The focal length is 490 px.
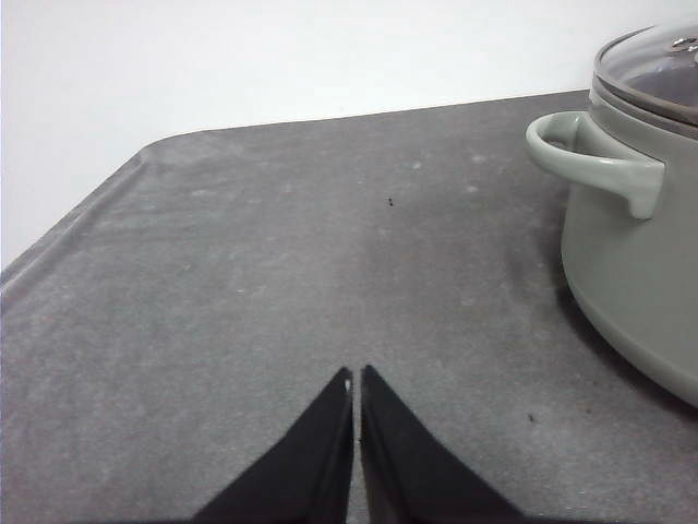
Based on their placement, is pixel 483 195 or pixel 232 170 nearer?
pixel 483 195

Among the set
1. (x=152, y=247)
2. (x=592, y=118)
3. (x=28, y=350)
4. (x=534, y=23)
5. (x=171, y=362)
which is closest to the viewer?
(x=592, y=118)

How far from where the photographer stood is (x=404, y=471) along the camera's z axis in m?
0.081

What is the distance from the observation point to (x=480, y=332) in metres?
0.309

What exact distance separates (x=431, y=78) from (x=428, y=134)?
116 millimetres

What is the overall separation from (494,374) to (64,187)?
781 millimetres

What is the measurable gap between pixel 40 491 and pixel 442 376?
0.217 metres

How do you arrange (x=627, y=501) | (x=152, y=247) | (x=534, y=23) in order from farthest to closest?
(x=534, y=23) → (x=152, y=247) → (x=627, y=501)

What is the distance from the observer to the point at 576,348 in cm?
28.8

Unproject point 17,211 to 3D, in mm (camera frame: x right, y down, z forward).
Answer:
(-569, -82, 821)

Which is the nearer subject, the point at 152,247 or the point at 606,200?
the point at 606,200

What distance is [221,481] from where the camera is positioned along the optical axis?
0.243 m

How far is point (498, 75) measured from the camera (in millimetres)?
690

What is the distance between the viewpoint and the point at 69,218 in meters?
0.535

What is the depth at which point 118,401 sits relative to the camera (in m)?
0.297

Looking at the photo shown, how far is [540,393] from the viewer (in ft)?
0.867

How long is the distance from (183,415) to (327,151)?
41.7cm

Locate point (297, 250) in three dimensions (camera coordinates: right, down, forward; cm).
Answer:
(-5.6, -0.9, 42.2)

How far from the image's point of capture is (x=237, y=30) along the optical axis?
0.673 meters

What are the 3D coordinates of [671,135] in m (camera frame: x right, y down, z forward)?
(0.118, -0.048, 0.190)

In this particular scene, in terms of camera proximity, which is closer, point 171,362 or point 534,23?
point 171,362

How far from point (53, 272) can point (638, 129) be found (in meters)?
0.455
